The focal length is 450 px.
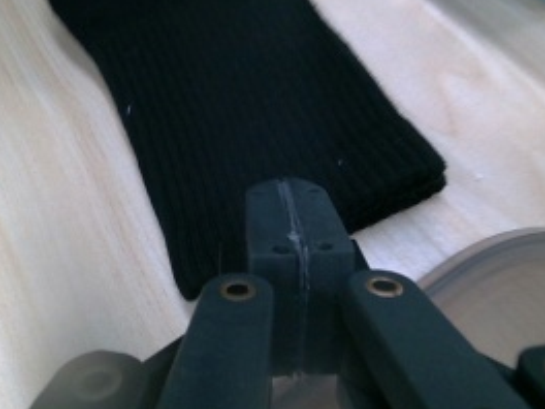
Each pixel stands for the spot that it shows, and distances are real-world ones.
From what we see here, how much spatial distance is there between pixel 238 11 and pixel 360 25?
0.042 metres

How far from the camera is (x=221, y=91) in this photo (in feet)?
0.439

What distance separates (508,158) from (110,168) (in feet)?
0.396

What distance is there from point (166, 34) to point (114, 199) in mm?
60

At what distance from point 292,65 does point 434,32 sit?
53 millimetres

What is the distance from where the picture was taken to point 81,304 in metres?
0.126

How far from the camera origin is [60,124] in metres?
0.150

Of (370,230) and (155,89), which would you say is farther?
(155,89)

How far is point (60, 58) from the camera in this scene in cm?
16.1

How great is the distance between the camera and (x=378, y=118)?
11.7 centimetres

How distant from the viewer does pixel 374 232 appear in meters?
0.113

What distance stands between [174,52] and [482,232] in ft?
0.356

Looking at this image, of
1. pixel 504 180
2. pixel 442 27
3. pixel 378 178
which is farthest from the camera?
pixel 442 27

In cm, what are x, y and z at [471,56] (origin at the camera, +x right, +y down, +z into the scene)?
(6.4, -4.8, 14.6)

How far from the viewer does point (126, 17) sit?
6.23 inches

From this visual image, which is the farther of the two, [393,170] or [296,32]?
[296,32]

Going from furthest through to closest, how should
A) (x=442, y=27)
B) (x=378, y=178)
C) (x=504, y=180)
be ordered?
(x=442, y=27) → (x=504, y=180) → (x=378, y=178)

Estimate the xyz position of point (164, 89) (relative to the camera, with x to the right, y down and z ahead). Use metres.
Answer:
(-0.034, -0.036, 0.138)

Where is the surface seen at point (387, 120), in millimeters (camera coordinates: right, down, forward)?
(29, -22, 117)

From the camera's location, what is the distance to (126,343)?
121mm

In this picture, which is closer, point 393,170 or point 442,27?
point 393,170

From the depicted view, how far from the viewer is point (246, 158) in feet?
0.385
